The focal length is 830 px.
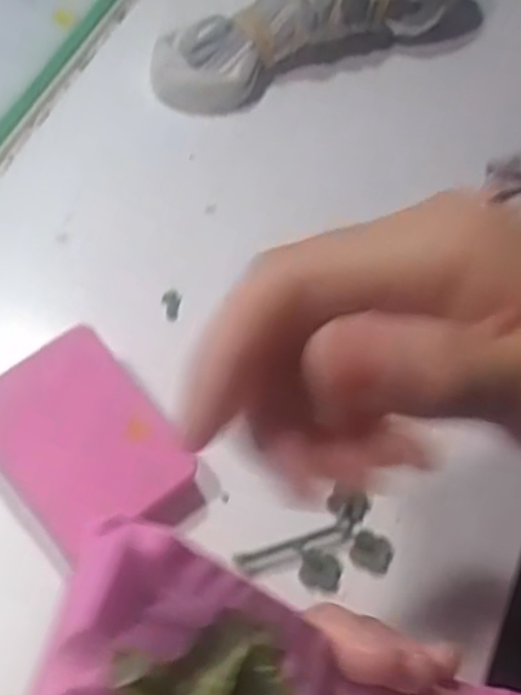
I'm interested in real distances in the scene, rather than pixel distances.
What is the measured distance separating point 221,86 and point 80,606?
0.292m

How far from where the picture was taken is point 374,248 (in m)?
0.180

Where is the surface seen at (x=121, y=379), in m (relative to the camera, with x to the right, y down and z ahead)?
(-0.050, 0.012, 0.293)

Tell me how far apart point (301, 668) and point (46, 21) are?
0.337 metres

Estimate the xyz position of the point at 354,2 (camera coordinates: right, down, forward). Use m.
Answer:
(0.041, -0.155, 0.392)

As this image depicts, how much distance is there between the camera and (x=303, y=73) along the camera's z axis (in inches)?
16.17

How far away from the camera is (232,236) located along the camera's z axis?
658 millimetres

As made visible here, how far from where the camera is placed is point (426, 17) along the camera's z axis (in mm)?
409

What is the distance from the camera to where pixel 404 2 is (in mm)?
400

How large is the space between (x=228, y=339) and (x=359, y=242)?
3.5cm

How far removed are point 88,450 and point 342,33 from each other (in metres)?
0.239

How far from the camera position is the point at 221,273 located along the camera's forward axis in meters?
0.683

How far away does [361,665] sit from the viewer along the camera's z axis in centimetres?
19.0

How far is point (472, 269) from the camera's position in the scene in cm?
17.9

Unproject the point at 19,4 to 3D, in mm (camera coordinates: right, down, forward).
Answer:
(-118, -167, 407)

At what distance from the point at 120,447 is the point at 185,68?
190 mm

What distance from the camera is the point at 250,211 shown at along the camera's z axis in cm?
64.4

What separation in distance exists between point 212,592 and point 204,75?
0.913ft
